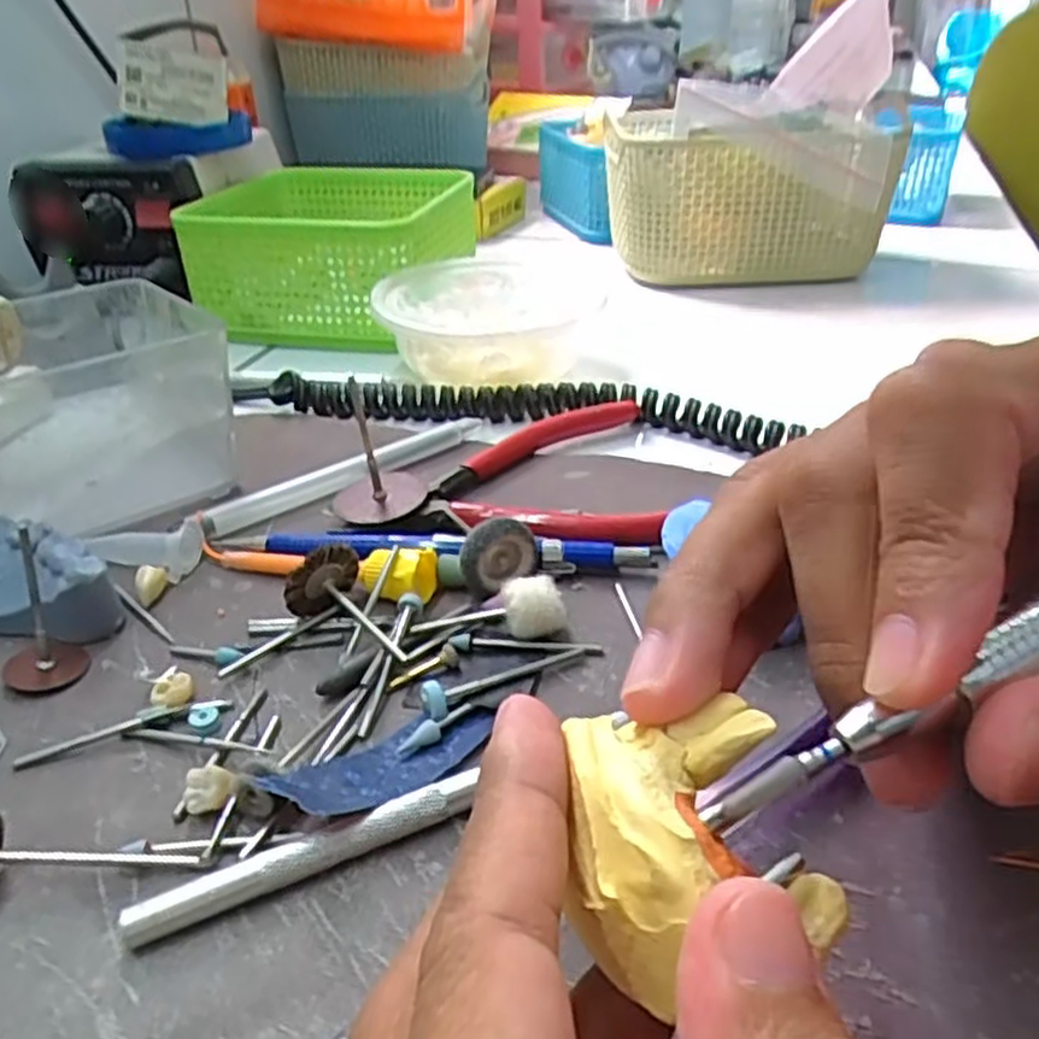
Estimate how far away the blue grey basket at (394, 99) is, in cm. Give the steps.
Endpoints: (284, 102), (487, 112)
Actual size ~ 16.5 cm
Size in the image = sqrt((487 - 284)**2 + (112 - 102)**2) = 203 px
Focal length ~ 860 px
Distance = focal length * actual size / size in the image = 860 * 16.5 / 203 = 69.9 cm
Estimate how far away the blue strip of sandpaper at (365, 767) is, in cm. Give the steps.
Endpoints: (269, 793), (494, 713)
Actual size ~ 5.6 cm
Size in the image = sqrt((494 - 269)**2 + (793 - 713)**2) = 239 px
Distance = focal length * actual size / size in the image = 860 * 5.6 / 239 = 20.2 cm
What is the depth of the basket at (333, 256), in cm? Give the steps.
Endpoints: (176, 239), (476, 247)
Actual size ~ 16.7 cm
Size in the image = sqrt((476 - 176)**2 + (247 - 239)**2) = 300 px
Distance = focal length * actual size / size in the image = 860 * 16.7 / 300 = 47.9 cm
